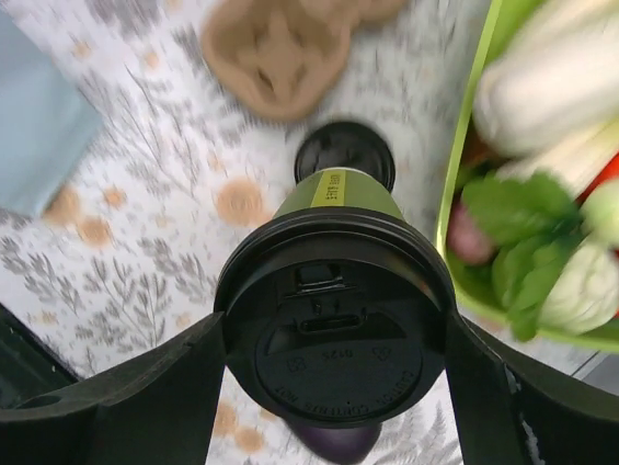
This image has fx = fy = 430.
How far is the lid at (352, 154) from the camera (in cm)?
39.3
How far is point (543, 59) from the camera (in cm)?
28.6
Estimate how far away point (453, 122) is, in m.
0.421
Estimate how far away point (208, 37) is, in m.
0.338
